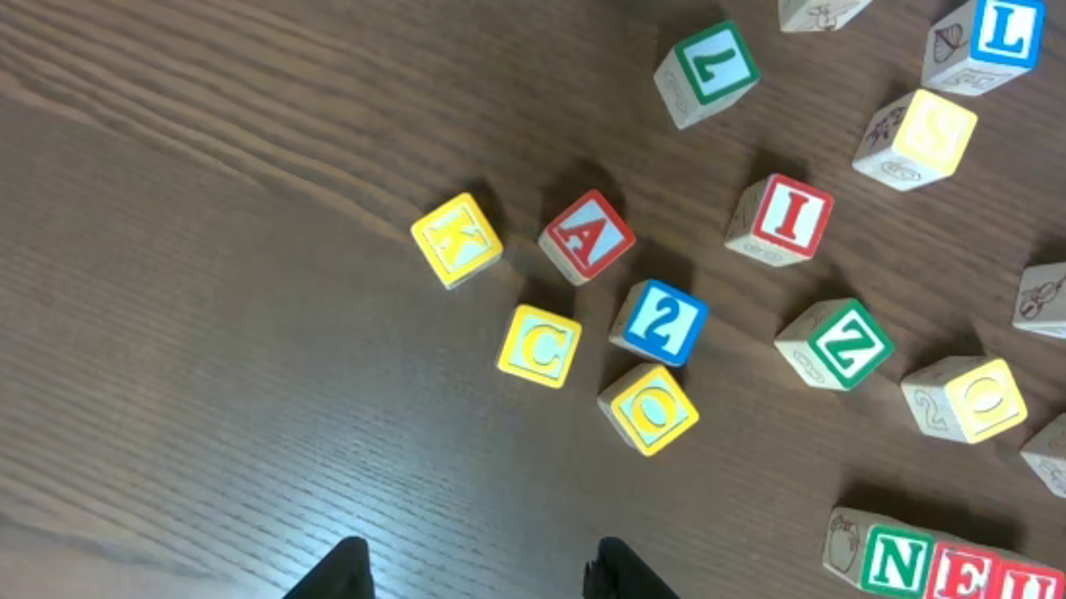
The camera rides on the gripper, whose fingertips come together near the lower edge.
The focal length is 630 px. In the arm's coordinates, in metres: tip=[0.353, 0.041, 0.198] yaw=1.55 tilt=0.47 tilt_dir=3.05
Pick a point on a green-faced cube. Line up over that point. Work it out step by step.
Green-faced cube: at (835, 347)
Where the gripper would land: (457, 429)
Gap right in the image ~ 0.164 m
Gap up in the image ~ 0.039 m
Image right, in the arm's axes = (cos(yaw), sin(yaw)) = (cos(1.55), sin(1.55)) = (0.021, 1.000)
Image up, in the arm's axes = (-sin(yaw), cos(yaw)) = (-1.000, 0.021)
Move = gap right * image right + gap up * image up = 0.164 * (0.021, 1.000) + 0.039 * (-1.000, 0.021) = (-0.036, 0.165) m
New position = tip + move = (0.353, 0.041) + (-0.036, 0.165) = (0.317, 0.206) m
Length of the move = sqrt((-0.036)**2 + 0.165**2) = 0.169 m
Already lined up (within 0.02 m)? 0.169 >= 0.02, so no
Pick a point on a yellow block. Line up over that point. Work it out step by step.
Yellow block: at (456, 236)
Where the gripper would land: (457, 429)
Gap right in the image ~ -0.001 m
Gap up in the image ~ 0.086 m
Image right, in the arm's axes = (cos(yaw), sin(yaw)) = (cos(1.55), sin(1.55)) = (0.021, 1.000)
Image up, in the arm's axes = (-sin(yaw), cos(yaw)) = (-1.000, 0.021)
Move = gap right * image right + gap up * image up = -0.001 * (0.021, 1.000) + 0.086 * (-1.000, 0.021) = (-0.086, 0.001) m
New position = tip + move = (0.353, 0.041) + (-0.086, 0.001) = (0.267, 0.042) m
Length of the move = sqrt((-0.086)**2 + 0.001**2) = 0.086 m
Already lined up (within 0.02 m)? 0.086 >= 0.02, so no
